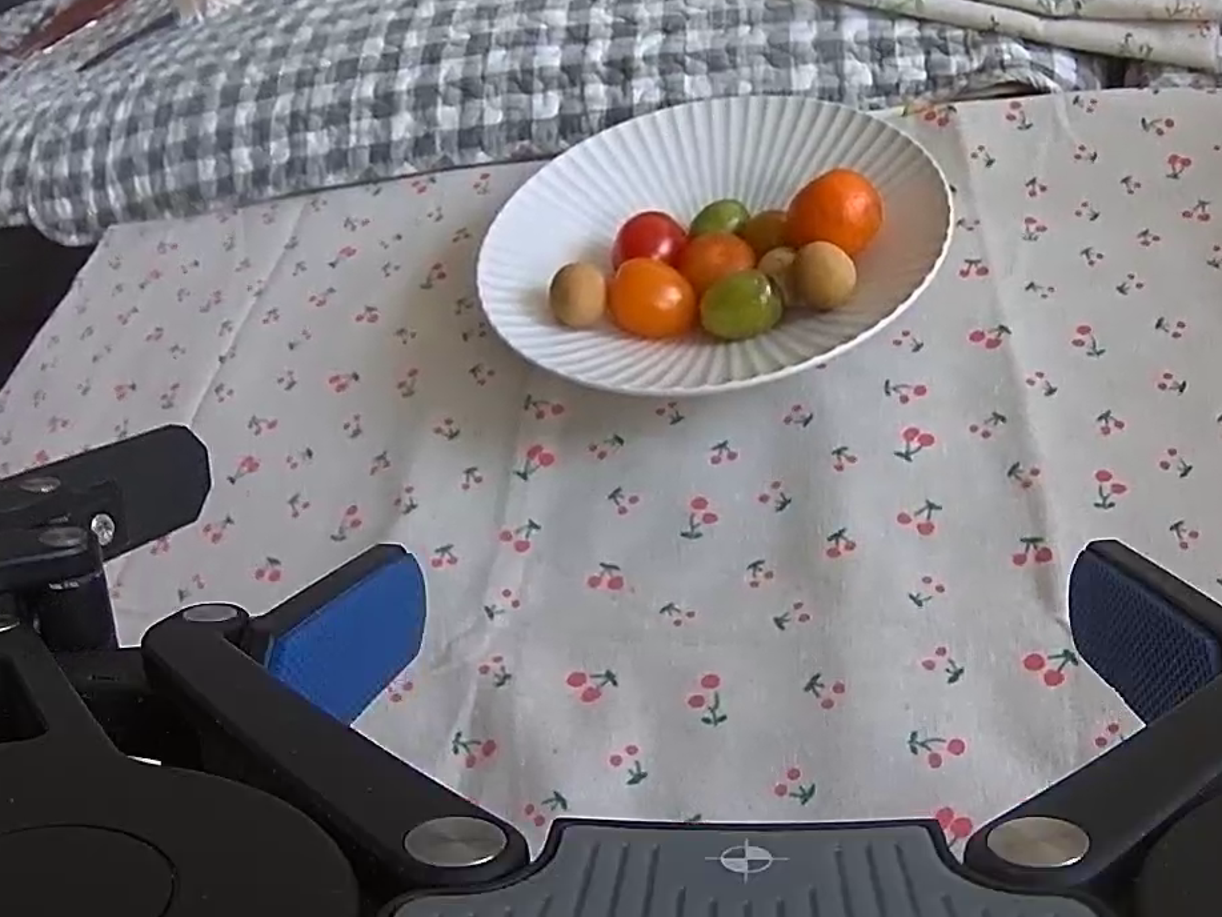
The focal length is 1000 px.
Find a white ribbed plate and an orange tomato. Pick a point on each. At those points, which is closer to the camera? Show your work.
White ribbed plate: pixel (744, 145), depth ~ 51.2 cm
Orange tomato: pixel (648, 296), depth ~ 42.2 cm
Comparison: 42.2 < 51.2
Closer to the camera: orange tomato
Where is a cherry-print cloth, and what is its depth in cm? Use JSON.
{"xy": [1181, 337], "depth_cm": 39.9}
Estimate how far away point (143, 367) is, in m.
0.50
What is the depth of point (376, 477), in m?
0.41
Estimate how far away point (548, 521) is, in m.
0.38
